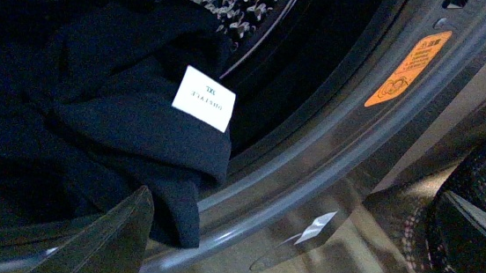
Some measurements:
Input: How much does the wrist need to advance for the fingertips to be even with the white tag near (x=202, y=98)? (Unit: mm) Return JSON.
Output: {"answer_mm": 116}
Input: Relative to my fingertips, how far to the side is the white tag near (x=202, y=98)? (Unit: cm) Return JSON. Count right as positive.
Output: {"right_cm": -4.4}
